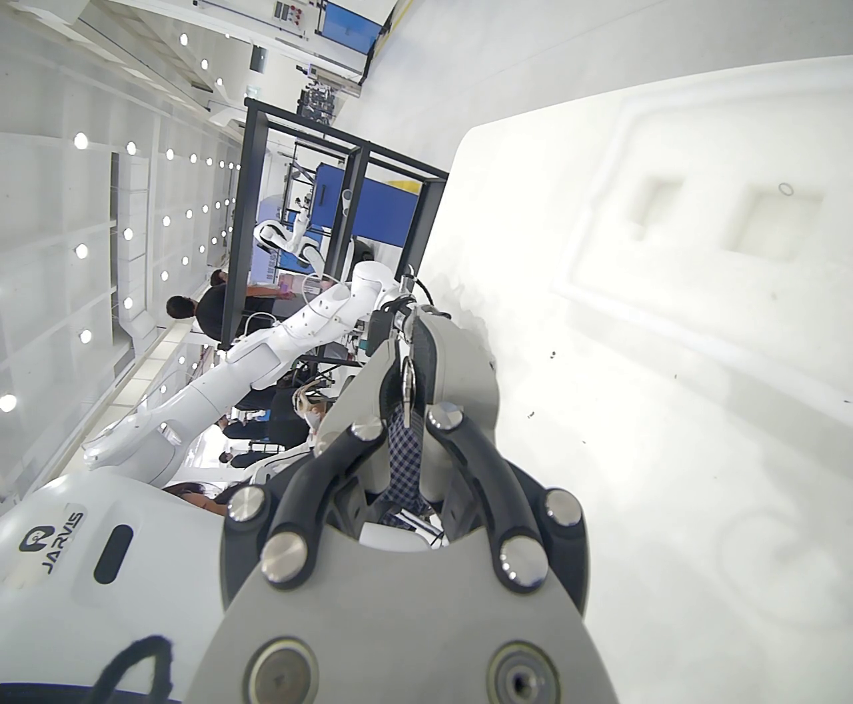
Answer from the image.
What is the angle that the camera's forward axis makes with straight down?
63°
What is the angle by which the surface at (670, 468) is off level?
0°
